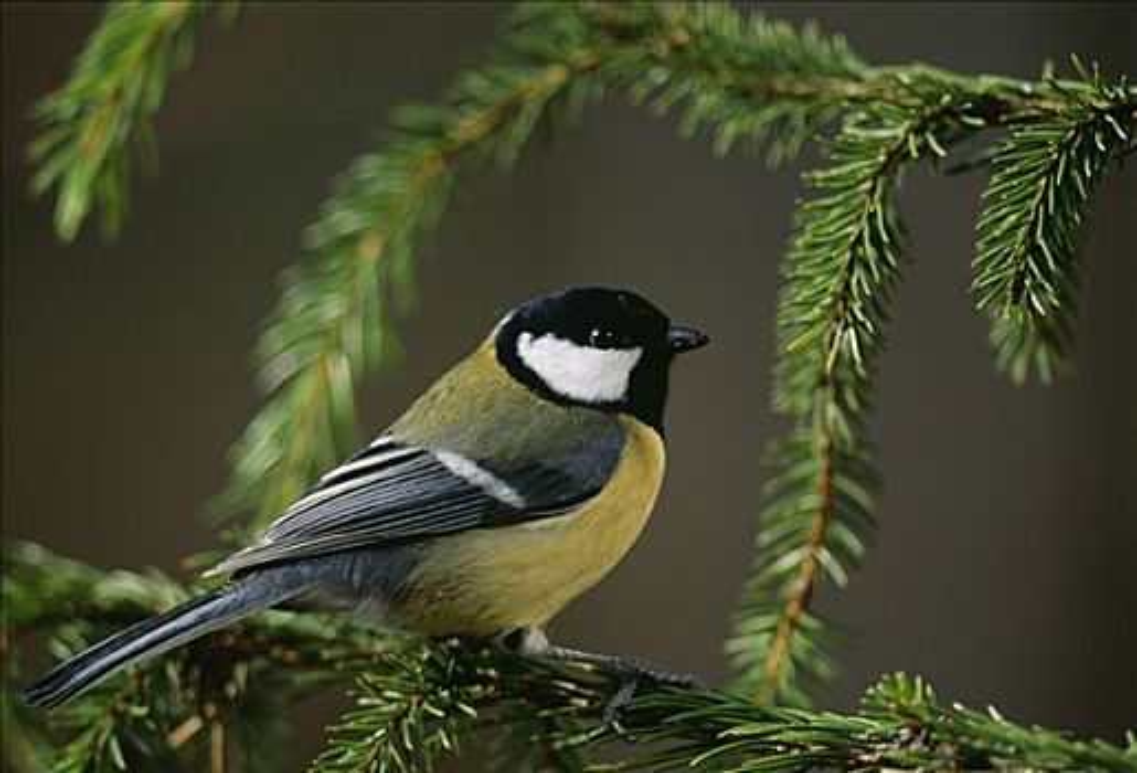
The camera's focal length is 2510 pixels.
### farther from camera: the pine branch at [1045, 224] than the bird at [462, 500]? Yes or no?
no

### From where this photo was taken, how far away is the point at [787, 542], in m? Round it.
0.46 meters

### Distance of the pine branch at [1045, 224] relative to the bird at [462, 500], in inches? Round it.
5 inches

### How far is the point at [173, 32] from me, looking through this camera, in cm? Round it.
50 centimeters

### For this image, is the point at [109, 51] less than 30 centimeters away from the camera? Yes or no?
no

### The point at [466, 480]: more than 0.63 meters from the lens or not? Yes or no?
no

